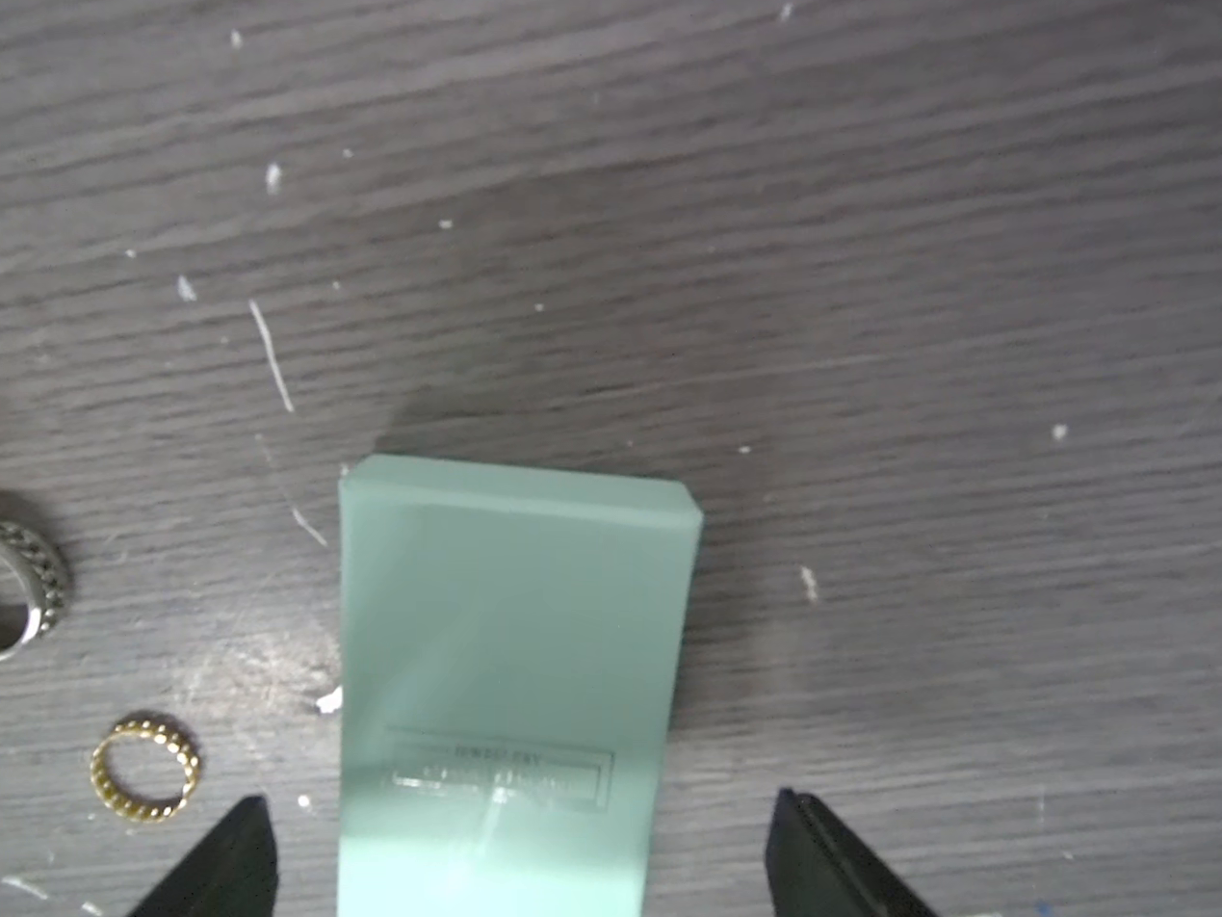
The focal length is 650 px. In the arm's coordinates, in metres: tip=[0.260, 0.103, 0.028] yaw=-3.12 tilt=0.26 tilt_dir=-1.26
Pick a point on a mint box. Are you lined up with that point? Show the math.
Mint box: pixel (507, 650)
Where the gripper would land: (547, 812)
Gap right in the picture ≈ -0.005 m
Gap up in the picture ≈ 0.024 m
Picture right, in the arm's axes = (cos(yaw), sin(yaw)) = (cos(-3.12), sin(-3.12)) = (-1.000, -0.022)
Picture up, in the arm's axes = (-sin(yaw), cos(yaw)) = (0.022, -1.000)
Move = gap right × picture right + gap up × picture up = -0.005 × (-1.000, -0.022) + 0.024 × (0.022, -1.000) = (0.006, -0.024) m
Goal = tip + move = (0.260, 0.103) + (0.006, -0.024) = (0.266, 0.079) m
Length of the move = √(0.006² + (-0.024)²) = 0.025 m
Lined up (within 0.02 m)? 0.025 ≥ 0.02, so no
